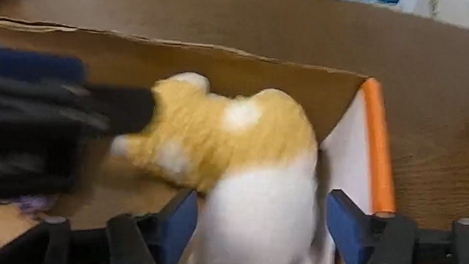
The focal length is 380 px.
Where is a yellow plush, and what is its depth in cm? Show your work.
Position in the image: (201, 135)
Edges: (206, 192), (225, 97)
Size in the image = √((225 − 206)² + (192 − 97)²) = 97 px
Real size ≈ 5.0 cm
Distance = focal length × real size / size in the image = 380 × 5.0 / 97 = 19.6 cm
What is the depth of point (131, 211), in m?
0.20
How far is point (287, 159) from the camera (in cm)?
17.5
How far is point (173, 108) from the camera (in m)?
0.19
